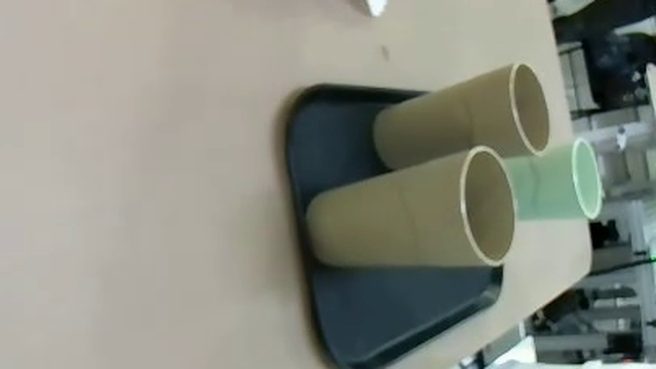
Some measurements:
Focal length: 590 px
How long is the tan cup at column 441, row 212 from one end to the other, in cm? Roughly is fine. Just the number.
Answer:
17
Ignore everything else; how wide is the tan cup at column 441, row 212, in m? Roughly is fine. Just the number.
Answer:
0.07
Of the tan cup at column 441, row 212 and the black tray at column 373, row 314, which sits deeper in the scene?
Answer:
black tray
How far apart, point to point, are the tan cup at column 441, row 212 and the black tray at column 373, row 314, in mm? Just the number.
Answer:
182
